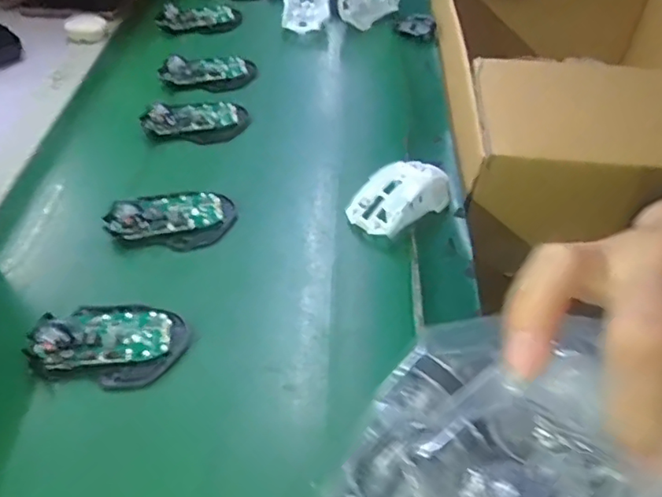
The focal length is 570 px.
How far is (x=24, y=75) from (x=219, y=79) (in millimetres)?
266

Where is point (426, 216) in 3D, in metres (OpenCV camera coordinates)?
(0.094, -0.031, 0.555)

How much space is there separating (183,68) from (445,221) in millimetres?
413

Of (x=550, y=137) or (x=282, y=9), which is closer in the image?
(x=282, y=9)

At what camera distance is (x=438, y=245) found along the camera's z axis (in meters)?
0.538

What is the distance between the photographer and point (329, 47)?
0.839 metres

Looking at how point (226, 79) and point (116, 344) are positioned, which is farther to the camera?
point (226, 79)

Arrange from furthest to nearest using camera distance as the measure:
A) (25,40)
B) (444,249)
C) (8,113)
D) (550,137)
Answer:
(550,137) > (25,40) > (8,113) > (444,249)

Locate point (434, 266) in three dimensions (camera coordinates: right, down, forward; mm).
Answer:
(97, 17, 522)

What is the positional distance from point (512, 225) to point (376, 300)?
0.684ft

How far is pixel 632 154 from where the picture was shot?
1073 millimetres

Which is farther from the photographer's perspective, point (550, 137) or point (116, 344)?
point (550, 137)

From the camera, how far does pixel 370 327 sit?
465 mm

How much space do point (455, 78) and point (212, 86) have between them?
314mm

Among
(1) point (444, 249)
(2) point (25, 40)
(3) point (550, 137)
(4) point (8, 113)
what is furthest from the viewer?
(3) point (550, 137)

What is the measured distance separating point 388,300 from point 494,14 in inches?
31.09

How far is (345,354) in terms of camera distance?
45.2 cm

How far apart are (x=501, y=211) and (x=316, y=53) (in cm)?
40.6

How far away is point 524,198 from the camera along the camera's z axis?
0.558 metres

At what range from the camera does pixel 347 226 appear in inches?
21.49

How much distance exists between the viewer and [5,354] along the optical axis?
1.511 ft

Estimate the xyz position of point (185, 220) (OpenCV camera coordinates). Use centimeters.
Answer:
(-13.8, -2.7, 54.5)

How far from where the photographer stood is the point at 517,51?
43.23 inches
